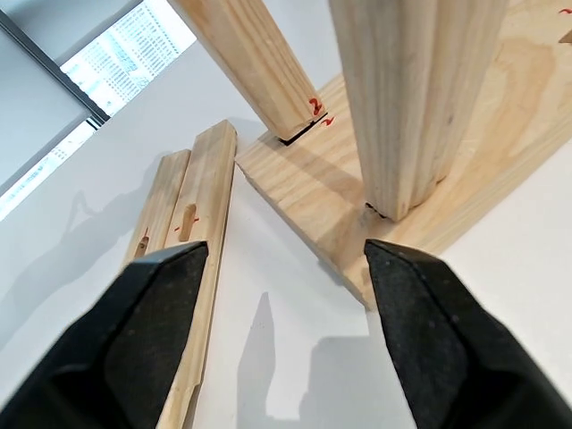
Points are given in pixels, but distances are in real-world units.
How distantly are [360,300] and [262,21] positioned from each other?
0.507 feet

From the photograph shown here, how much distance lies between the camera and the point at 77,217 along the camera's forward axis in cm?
31.6

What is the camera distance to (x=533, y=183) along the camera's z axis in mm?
128

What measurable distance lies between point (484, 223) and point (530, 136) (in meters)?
0.04

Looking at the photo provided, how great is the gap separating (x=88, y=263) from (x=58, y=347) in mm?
249

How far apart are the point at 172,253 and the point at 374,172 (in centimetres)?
7.6

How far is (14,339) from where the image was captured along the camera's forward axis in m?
0.24

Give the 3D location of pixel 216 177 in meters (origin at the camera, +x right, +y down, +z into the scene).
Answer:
(-0.058, -0.046, 0.228)

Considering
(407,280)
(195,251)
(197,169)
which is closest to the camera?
(407,280)

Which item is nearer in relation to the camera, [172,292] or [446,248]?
[172,292]

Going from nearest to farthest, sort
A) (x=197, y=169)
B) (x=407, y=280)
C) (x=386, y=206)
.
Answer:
1. (x=407, y=280)
2. (x=386, y=206)
3. (x=197, y=169)

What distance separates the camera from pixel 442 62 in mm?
66

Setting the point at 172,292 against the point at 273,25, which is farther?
the point at 273,25

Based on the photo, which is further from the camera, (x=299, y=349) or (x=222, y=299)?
(x=222, y=299)

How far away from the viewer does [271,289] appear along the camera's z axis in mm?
161

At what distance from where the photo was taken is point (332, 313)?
5.44 inches

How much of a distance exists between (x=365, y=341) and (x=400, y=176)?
0.08 m

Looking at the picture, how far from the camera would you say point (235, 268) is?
180mm

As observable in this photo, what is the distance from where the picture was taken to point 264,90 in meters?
0.17

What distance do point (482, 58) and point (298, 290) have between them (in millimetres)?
122

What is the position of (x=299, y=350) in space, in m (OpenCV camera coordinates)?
(0.007, 0.059, 0.135)

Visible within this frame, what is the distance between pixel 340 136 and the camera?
174mm

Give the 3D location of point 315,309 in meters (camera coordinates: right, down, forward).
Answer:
(0.016, 0.041, 0.143)
